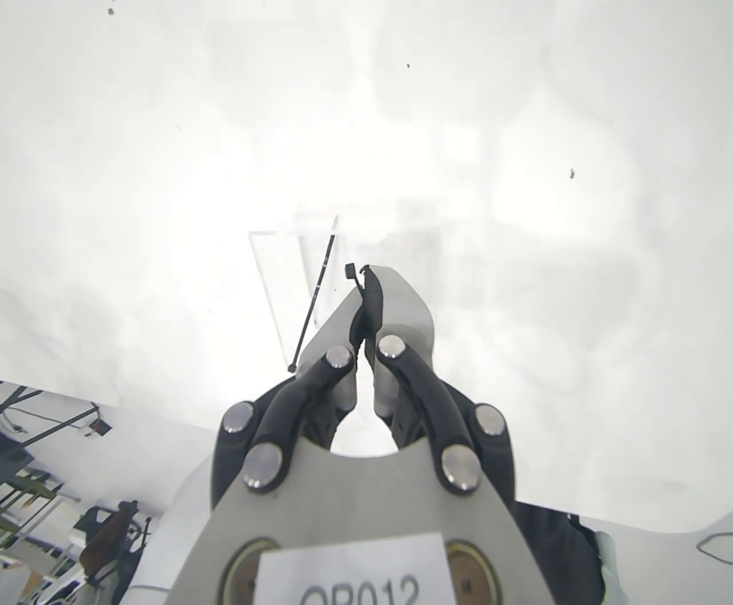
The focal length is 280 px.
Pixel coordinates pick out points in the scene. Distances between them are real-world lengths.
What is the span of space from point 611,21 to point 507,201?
72 mm

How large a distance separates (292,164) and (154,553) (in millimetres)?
576

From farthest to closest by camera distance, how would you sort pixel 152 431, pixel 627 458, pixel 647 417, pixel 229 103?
pixel 152 431
pixel 627 458
pixel 647 417
pixel 229 103

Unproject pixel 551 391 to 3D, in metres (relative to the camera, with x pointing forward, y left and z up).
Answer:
(0.188, -0.130, -0.073)

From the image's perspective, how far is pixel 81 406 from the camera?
1.984m

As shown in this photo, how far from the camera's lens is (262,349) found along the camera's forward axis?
0.226 meters

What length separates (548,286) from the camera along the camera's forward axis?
6.01 inches

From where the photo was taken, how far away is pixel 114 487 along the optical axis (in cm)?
267.5

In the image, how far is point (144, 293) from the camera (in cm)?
22.2

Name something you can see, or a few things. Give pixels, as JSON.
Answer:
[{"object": "clear holder", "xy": [268, 275]}]

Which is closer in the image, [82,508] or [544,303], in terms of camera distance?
[544,303]

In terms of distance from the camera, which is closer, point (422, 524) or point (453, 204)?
point (422, 524)

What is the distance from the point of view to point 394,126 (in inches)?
5.09

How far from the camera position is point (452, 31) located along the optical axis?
10.8 centimetres

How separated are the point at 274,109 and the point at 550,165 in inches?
5.60

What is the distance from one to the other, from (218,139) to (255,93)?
0.116 feet

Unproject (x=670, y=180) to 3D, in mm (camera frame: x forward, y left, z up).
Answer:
(118, -137, 50)

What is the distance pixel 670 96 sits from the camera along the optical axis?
0.105 meters
